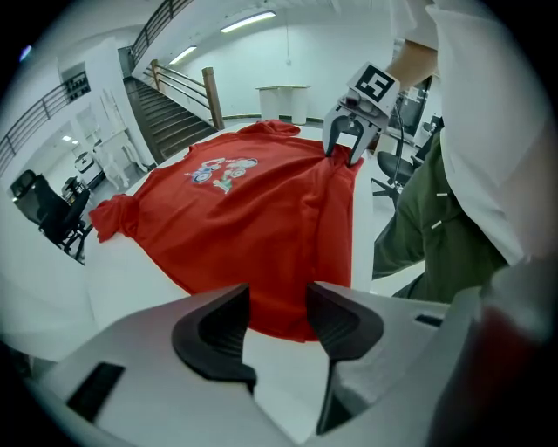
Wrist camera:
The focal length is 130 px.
(1) What depth does the camera see the spot at [178, 295] at? Answer in millimeters. A rough figure will do. Leave out the unit.
Solution: 114
(2) What depth does the camera see the spot at [171, 149] at? Answer in millimeters. A rough figure will do. Leave out the unit.
Solution: 1680
(3) What depth does the camera see the spot at [183, 223] at? Answer in millimeters. A rough figure will do. Leave out the unit.
Solution: 171
(4) What depth does the camera see the spot at [232, 334] at? Answer in millimeters. A rough figure will do. Leave out the unit.
Solution: 59
